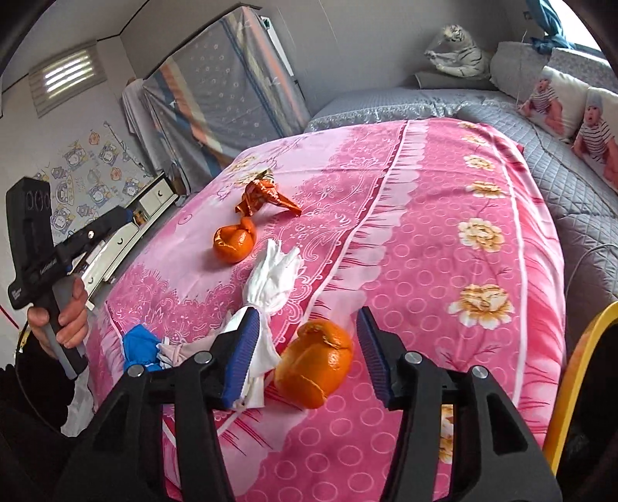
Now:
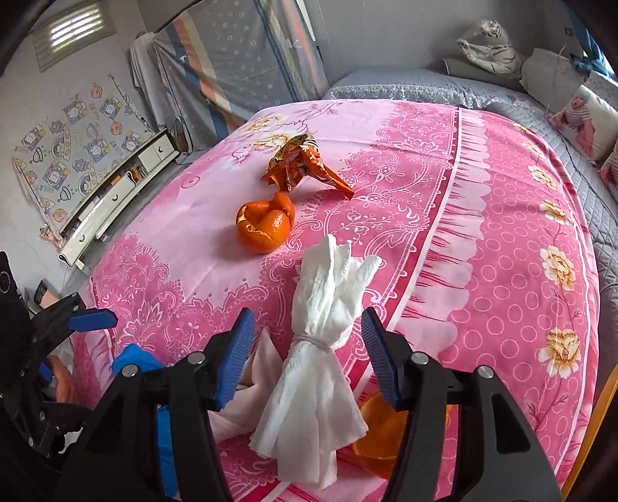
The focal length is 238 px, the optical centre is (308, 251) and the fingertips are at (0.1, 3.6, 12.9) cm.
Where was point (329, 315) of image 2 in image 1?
[262, 288]
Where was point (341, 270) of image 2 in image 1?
[273, 260]
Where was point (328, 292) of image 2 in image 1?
[262, 274]
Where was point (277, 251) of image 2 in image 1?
[244, 260]
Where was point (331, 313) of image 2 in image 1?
[264, 287]
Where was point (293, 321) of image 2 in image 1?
[243, 298]
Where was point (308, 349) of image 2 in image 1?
[246, 309]
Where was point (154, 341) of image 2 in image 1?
[156, 332]
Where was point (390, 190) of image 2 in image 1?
[332, 203]
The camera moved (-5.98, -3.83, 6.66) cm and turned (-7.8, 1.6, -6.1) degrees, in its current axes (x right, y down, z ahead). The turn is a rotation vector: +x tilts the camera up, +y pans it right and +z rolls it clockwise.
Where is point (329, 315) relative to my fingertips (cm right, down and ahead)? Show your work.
Match in image 1: (262, 288)
Lens distortion: small
With the camera's turn undone = (262, 288) rotated by (7.8, -1.6, 6.1) degrees = (254, 250)
Parallax in x = 254 − 329 = -75 px
Pixels from centre = 254 − 308 = -54 px
Depth = (focal length × move right − pixels from centre × move ahead) / parallax = (238 × (-5.98) − (-54) × 6.66) / (-75) = (-1423.24 − (-359.64)) / (-75) = -1063.6 / (-75) = 14.2 cm
Right of the camera = (x − centre x) × depth / focal length = (329 − 308) × 14.2 / 238 = 1.3 cm
Down from the camera = (y − centre y) × depth / focal length = (315 − 251) × 14.2 / 238 = 3.8 cm
From the fingertips = (right, down, depth) − fingertips = (1.3, 3.8, 14.2) − (0.1, 3.6, 12.9) = (1.2, 0.2, 1.3) cm
Would the fingertips close on that exact spot? maybe
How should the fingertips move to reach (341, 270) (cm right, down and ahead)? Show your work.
Match in image 1: (273, 260)
Lens distortion: small
With the camera's turn undone = (273, 260) rotated by (7.8, -1.6, 6.1) degrees = (267, 223)
Parallax in x = 267 − 341 = -74 px
Pixels from centre = 267 − 308 = -41 px
Depth = (focal length × move right − pixels from centre × move ahead) / parallax = (238 × (-5.98) − (-41) × 6.66) / (-74) = (-1423.24 − (-273.06)) / (-74) = -1150.18 / (-74) = 15.5 cm
Right of the camera = (x − centre x) × depth / focal length = (341 − 308) × 15.5 / 238 = 2.1 cm
Down from the camera = (y − centre y) × depth / focal length = (270 − 251) × 15.5 / 238 = 1.2 cm
From the fingertips = (right, down, depth) − fingertips = (2.1, 1.2, 15.5) − (0.1, 3.6, 12.9) = (2.0, -2.4, 2.6) cm
Would the fingertips close on that exact spot? no
